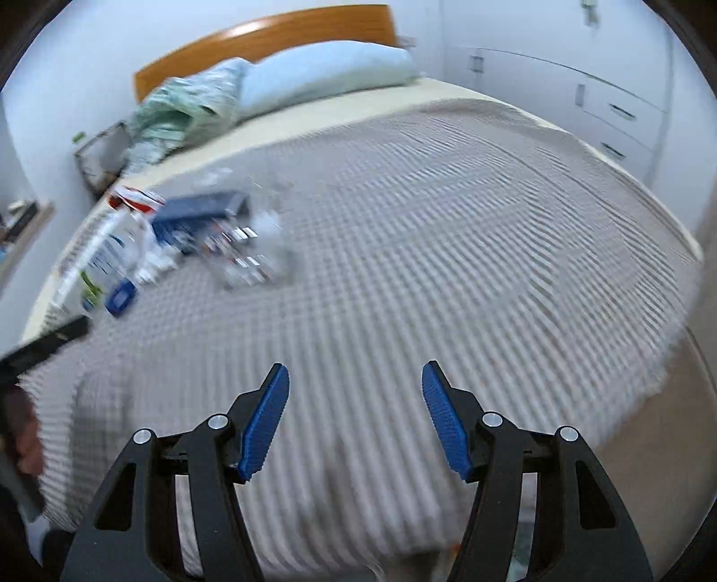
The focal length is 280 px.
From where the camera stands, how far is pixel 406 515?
129 mm

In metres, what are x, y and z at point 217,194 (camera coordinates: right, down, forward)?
(-0.181, -0.134, 0.309)

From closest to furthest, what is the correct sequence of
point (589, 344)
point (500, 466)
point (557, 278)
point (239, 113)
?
point (500, 466)
point (589, 344)
point (557, 278)
point (239, 113)

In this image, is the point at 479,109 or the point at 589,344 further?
the point at 479,109

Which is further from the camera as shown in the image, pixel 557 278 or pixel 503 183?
pixel 503 183

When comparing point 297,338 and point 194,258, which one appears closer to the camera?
point 297,338

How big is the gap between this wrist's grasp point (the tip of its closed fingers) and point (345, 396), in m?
0.07

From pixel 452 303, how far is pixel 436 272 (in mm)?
39

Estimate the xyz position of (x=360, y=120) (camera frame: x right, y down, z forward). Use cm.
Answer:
(1.1, -47.4, 62.8)

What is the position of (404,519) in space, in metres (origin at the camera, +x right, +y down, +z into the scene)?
(0.030, 0.138, 0.128)

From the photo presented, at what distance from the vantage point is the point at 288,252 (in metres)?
0.29

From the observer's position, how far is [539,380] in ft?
0.56

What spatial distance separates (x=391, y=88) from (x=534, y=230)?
3.598 feet

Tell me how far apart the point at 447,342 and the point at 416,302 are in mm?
45

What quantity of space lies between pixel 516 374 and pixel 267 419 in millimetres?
178

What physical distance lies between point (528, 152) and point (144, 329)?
0.71m

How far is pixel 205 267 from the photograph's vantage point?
11.73 inches

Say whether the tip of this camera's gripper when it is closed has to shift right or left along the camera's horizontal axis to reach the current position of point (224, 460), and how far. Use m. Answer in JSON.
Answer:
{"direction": "left", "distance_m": 0.039}

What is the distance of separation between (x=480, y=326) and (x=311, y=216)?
24.3 centimetres

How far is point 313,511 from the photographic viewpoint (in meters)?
0.14

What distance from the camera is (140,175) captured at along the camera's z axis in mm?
754

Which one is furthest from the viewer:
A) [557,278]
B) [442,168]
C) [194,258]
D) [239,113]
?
[239,113]

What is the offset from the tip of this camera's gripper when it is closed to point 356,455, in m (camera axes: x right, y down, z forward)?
(-0.001, 0.066, 0.029)

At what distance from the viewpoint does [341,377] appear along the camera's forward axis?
0.20 meters

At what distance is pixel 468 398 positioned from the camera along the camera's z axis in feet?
0.29

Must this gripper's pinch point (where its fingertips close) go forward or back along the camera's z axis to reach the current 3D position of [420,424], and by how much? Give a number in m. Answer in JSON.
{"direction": "forward", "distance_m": 0.038}

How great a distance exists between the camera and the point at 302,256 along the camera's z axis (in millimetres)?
288
